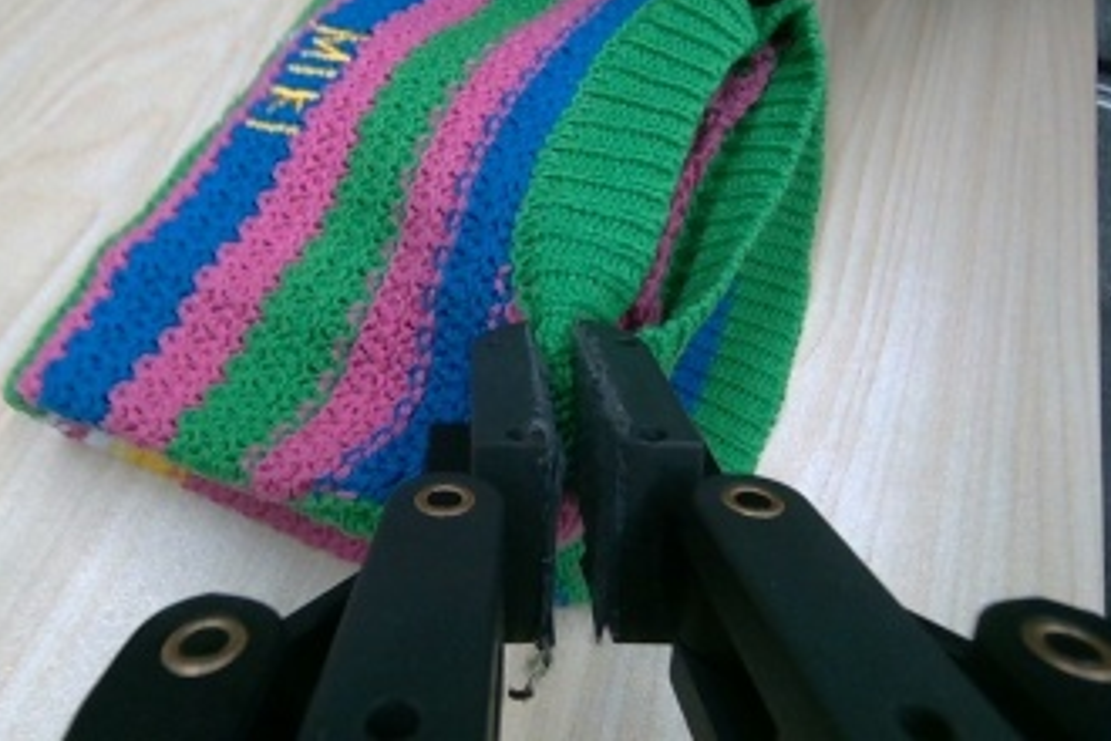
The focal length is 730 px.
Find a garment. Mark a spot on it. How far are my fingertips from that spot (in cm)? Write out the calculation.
Where the fingertips would meet: at (550, 385), depth ≈ 11.4 cm
Garment: at (516, 143), depth ≈ 11.5 cm
Forward = object depth - fingertip depth = 11.5 - 11.4 = 0.1 cm
Right of the fingertips ≈ -0.5 cm
Down from the fingertips ≈ -3.8 cm
Distance = √(forward² + right² + down²) = √(0.1² + (-0.5)² + (-3.8)²) = 3.8 cm
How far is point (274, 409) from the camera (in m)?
0.109
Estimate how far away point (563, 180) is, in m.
0.110
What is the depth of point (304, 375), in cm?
11.1
